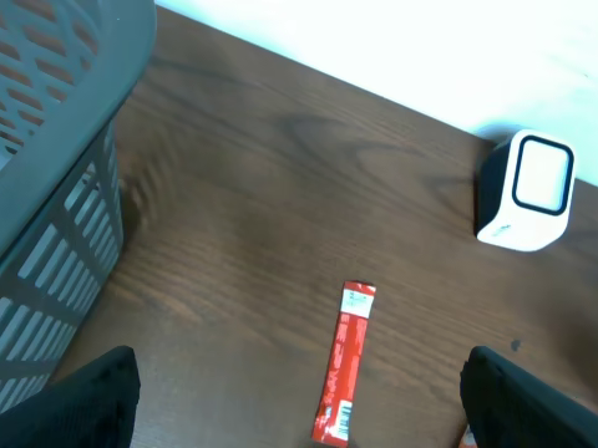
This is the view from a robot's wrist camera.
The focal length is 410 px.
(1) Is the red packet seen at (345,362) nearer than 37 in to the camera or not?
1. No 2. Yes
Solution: 2. Yes
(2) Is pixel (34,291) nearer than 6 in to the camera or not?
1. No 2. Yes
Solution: 1. No
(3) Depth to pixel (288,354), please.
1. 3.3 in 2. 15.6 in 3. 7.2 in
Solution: 2. 15.6 in
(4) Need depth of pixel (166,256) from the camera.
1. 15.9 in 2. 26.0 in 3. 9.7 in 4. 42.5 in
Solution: 1. 15.9 in
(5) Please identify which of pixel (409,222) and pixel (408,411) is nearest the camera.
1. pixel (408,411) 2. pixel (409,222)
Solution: 1. pixel (408,411)
